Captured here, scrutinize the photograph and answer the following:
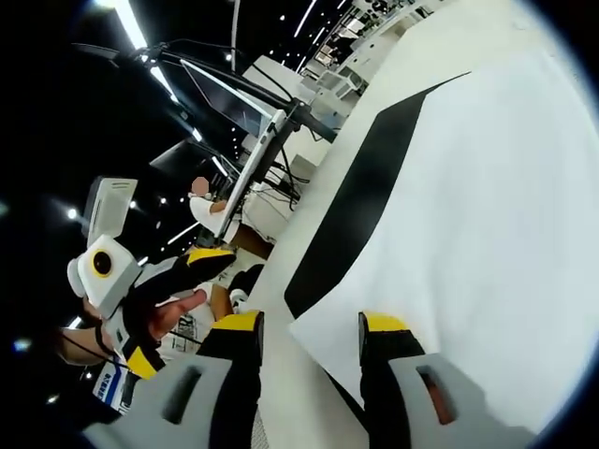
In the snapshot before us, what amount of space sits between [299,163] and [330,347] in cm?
166.0

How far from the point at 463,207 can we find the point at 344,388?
133 mm

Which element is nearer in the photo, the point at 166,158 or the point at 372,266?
the point at 372,266

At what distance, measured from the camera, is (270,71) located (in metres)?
3.333

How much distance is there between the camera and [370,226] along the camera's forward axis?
165mm

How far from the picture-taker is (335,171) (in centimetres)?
30.9

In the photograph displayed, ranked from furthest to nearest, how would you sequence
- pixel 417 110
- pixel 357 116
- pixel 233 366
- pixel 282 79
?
1. pixel 282 79
2. pixel 357 116
3. pixel 417 110
4. pixel 233 366

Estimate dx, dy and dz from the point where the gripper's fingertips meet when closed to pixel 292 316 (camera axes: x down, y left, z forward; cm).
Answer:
(3.5, 2.0, 7.7)

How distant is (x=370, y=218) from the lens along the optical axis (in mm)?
171

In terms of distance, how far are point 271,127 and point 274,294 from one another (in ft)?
0.862

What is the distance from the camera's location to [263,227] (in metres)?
1.773

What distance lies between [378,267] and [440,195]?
0.066 m

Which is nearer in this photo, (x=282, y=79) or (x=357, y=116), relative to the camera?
(x=357, y=116)

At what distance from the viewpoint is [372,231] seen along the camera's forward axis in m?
0.159

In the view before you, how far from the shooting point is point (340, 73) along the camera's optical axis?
87.81 inches

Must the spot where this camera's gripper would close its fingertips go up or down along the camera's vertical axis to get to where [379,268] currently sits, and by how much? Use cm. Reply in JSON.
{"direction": "up", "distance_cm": 3.4}

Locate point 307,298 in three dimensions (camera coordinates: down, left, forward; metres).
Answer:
(0.072, 0.000, 0.195)

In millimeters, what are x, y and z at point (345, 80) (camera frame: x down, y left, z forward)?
(-2144, -558, 2238)

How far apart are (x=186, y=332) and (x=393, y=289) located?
65.9cm

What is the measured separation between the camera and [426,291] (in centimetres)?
8.9

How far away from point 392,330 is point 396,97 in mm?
317

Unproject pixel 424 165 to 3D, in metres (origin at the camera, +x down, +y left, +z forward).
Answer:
(-0.051, -0.094, 0.134)

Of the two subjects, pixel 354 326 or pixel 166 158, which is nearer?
pixel 354 326

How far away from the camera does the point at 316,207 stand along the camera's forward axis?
11.85 inches

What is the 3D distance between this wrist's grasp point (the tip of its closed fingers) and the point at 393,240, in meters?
0.078

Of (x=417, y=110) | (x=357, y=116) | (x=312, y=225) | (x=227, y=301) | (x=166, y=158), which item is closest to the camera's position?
(x=417, y=110)

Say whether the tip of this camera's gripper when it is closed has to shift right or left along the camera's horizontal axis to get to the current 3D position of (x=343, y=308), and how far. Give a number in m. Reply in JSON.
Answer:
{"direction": "right", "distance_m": 0.023}
